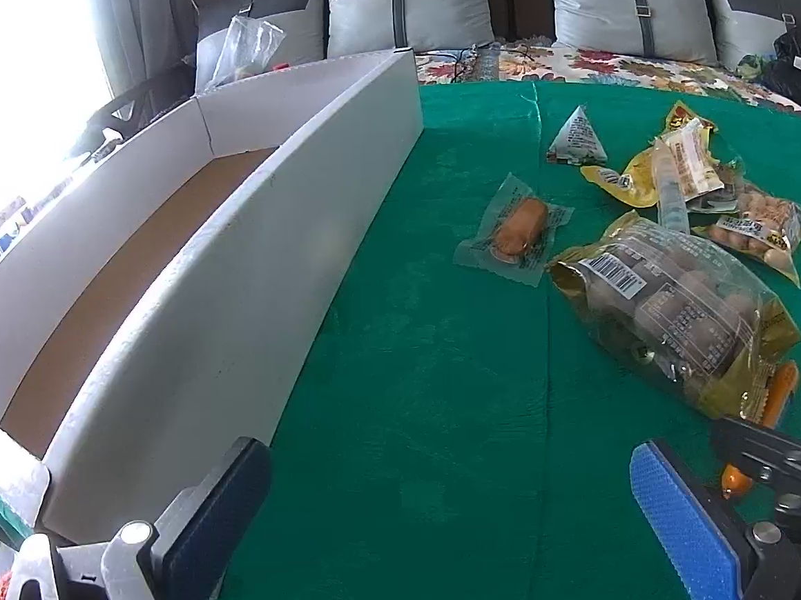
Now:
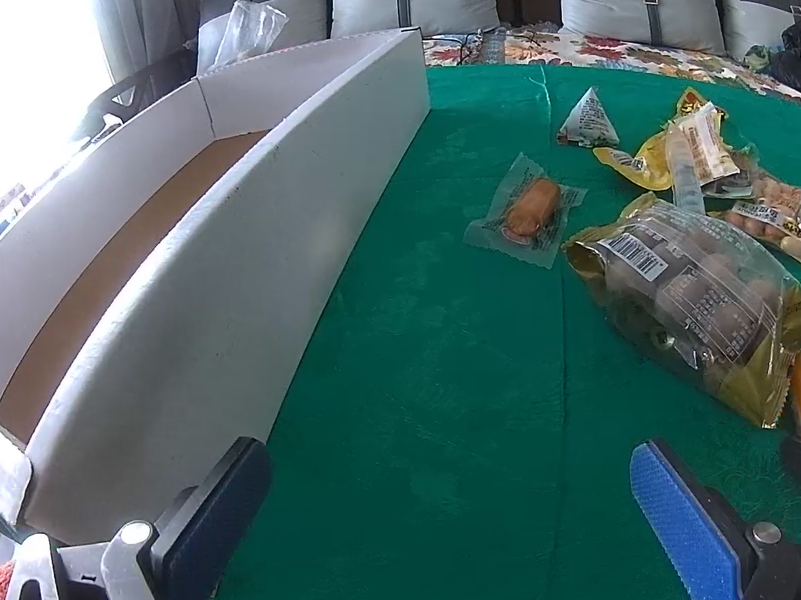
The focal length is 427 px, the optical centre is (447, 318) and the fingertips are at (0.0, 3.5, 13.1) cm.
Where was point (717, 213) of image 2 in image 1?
[701, 228]
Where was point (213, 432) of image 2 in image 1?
[213, 440]
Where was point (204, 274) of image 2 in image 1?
[207, 296]
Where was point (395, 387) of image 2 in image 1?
[387, 402]
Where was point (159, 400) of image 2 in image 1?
[167, 413]
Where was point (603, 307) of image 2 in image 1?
[586, 324]
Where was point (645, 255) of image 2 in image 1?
[625, 274]
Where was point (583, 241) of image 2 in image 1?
[566, 261]
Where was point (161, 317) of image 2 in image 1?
[168, 336]
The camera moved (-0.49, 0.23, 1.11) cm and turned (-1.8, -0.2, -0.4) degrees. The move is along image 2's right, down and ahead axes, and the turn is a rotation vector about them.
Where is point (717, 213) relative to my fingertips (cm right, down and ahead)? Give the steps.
Match in image 1: (701, 228)
Lens distortion: too large to triangulate
Depth ≈ 26.2 cm
Right of the camera ≈ 19.8 cm
Down from the camera ≈ -7.8 cm
From the fingertips = (right, down, depth) − fingertips = (19.8, -7.8, 26.2) − (0.0, 3.5, 13.1) = (19.8, -11.3, 13.1) cm
If I closed now, would that point be between the fingertips? no
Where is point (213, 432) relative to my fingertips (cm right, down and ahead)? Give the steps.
Match in image 1: (213, 440)
Lens distortion: too large to triangulate
Depth ≈ 14.4 cm
Right of the camera ≈ -9.2 cm
Down from the camera ≈ 4.5 cm
From the fingertips = (right, down, depth) − fingertips = (-9.2, 4.5, 14.4) − (0.0, 3.5, 13.1) = (-9.2, 1.0, 1.3) cm
If I closed now, would that point be between the fingertips? no
